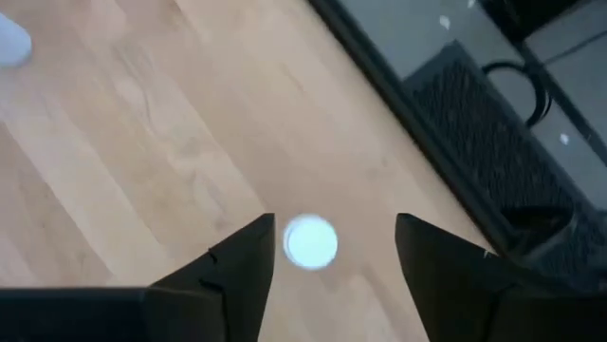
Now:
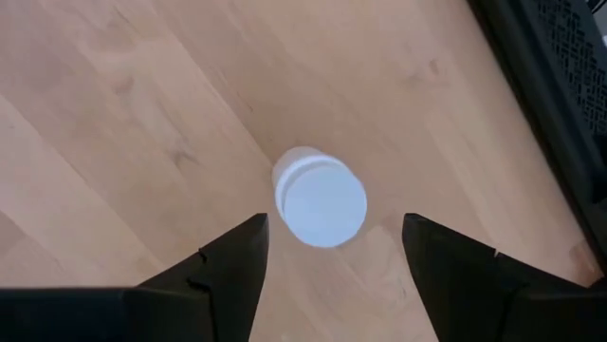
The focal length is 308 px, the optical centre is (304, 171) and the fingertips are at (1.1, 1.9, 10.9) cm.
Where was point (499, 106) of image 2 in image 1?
[433, 189]
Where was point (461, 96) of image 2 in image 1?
[405, 182]
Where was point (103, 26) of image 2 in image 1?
[183, 146]
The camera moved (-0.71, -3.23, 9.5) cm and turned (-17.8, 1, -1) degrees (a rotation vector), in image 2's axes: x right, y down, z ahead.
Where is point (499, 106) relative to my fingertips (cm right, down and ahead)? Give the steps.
Same point in image 1: (433, 189)
Lens distortion: small
Without the rotation = (433, 189) rotated by (17.8, -1, 1) degrees = (431, 94)
Shift in x = 431 − 499 = -68 px
Pixels from centre = 431 − 304 = 127 px
Depth = (focal length × move right − pixels from centre × move ahead) / shift = (308 × (-0.71) − 127 × 9.5) / (-68) = (-218.68 − 1206.5) / (-68) = -1425.18 / (-68) = 21.0 cm
Right of the camera = (x − centre x) × depth / focal length = (499 − 304) × 21.0 / 308 = 13.3 cm
Down from the camera = (y − centre y) × depth / focal length = (106 − 171) × 21.0 / 308 = -4.4 cm
Offset = (right, down, depth) − fingertips = (13.3, -4.4, 21.0) − (1.1, 1.9, 10.9) = (12.2, -6.3, 10.1) cm
Between the fingers? no
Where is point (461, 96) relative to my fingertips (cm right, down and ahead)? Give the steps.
Same point in image 1: (405, 182)
Lens distortion: small
Without the rotation = (405, 182) rotated by (17.8, -1, 1) degrees = (403, 86)
Shift in x = 403 − 461 = -58 px
Pixels from centre = 403 − 304 = 99 px
Depth = (focal length × move right − pixels from centre × move ahead) / shift = (308 × (-0.71) − 99 × 9.5) / (-58) = (-218.68 − 940.5) / (-58) = -1159.18 / (-58) = 20.0 cm
Right of the camera = (x − centre x) × depth / focal length = (461 − 304) × 20.0 / 308 = 10.2 cm
Down from the camera = (y − centre y) × depth / focal length = (96 − 171) × 20.0 / 308 = -4.9 cm
Offset = (right, down, depth) − fingertips = (10.2, -4.9, 20.0) − (1.1, 1.9, 10.9) = (9.1, -6.8, 9.1) cm
Between the fingers? no
